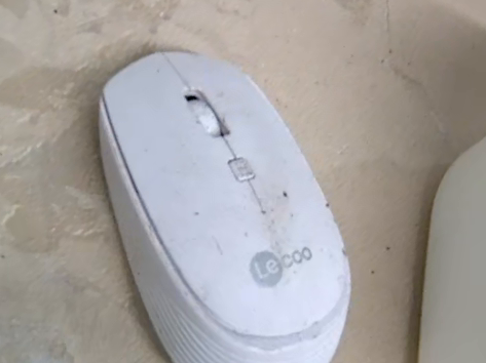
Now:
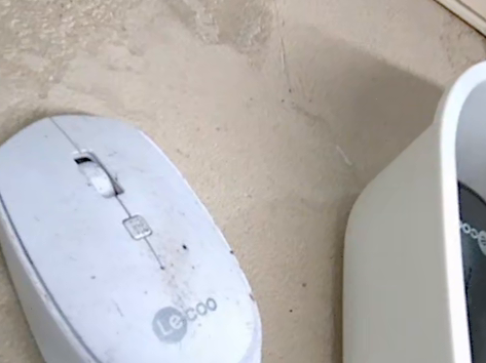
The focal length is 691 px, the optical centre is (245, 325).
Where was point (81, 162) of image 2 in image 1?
[190, 99]
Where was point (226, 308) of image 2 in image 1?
[320, 259]
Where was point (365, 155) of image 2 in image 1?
[458, 125]
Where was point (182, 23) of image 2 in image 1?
out of view
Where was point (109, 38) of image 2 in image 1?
out of view
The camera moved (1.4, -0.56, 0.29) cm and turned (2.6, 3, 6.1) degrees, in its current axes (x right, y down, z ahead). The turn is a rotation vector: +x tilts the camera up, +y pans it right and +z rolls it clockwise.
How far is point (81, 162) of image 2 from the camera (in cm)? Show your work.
In image 1: (190, 99)
Lens distortion: small, but non-square pixels can throw off triangulation
Estimated depth ≈ 18.8 cm
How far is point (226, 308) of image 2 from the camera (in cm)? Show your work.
In image 1: (320, 259)
Lens distortion: small
With the camera's turn undone = (320, 259) rotated by (-2.6, -3, -6.1) degrees = (278, 285)
Disparity in x = 278 - 226 = 52 px
Pixels from centre = 278 - 245 = 33 px
Depth = (focal length × move right - pixels from centre × move ahead) / disparity = (691 × 1.4 - 33 × 0.29) / 52 = (967.4 - 9.57) / 52 = 957.83 / 52 = 18.4 cm
